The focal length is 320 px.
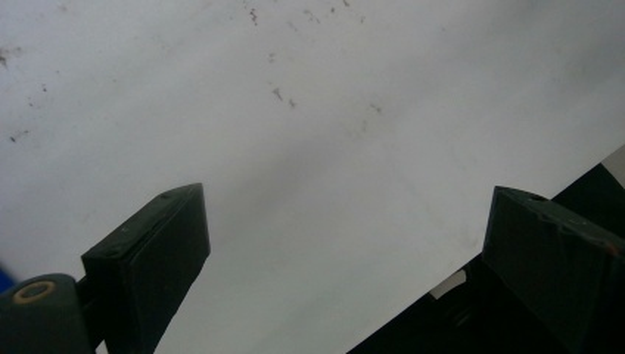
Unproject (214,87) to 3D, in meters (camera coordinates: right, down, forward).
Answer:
(-0.056, -0.051, 0.182)

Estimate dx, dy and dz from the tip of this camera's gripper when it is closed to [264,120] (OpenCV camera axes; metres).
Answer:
(-0.038, -0.041, 0.075)

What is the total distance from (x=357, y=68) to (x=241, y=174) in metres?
0.09

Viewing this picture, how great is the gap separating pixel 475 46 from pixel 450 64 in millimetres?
20

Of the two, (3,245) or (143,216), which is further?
(3,245)

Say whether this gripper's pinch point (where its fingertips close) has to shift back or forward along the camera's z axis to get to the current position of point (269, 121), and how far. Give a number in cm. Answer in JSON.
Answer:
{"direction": "forward", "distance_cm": 7.5}

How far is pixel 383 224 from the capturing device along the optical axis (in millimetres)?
207

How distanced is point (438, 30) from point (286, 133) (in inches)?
4.48

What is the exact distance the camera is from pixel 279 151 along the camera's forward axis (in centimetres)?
19.2

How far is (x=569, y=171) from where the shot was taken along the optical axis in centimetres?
22.1

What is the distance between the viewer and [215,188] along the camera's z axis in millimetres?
189

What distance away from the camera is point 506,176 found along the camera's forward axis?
0.21 metres

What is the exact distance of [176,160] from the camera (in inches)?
7.24

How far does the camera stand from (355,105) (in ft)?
0.64

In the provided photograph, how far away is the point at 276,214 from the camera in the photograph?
196 millimetres

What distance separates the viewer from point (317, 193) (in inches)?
7.81

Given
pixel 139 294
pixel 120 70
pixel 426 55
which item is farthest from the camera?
pixel 426 55

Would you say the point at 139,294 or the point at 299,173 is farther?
the point at 299,173

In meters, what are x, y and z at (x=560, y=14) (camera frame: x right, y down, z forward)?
(0.161, -0.106, 0.207)

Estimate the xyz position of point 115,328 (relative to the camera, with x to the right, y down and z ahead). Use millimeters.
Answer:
(-39, 30, 63)

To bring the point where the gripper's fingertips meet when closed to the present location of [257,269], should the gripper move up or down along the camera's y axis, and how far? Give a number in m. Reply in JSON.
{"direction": "down", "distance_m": 0.049}

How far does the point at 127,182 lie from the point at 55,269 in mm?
65

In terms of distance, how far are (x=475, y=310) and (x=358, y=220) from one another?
345mm

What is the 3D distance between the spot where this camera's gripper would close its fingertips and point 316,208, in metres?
0.09

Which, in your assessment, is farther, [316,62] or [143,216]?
[316,62]

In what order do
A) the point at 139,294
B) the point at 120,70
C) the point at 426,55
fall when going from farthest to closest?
the point at 426,55 → the point at 120,70 → the point at 139,294
